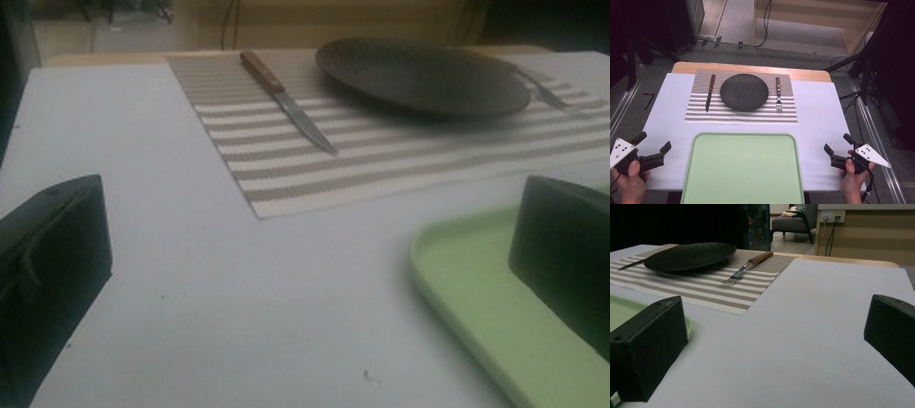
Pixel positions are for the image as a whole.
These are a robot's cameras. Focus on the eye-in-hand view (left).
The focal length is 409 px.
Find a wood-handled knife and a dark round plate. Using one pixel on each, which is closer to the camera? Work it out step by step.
Wood-handled knife: pixel (288, 100), depth ≈ 36.7 cm
Dark round plate: pixel (422, 76), depth ≈ 44.0 cm
Comparison: 36.7 < 44.0
Answer: wood-handled knife
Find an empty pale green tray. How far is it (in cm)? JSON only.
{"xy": [488, 314], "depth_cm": 18.8}
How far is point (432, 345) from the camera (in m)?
0.17
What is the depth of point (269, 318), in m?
0.18
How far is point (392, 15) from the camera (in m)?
1.83
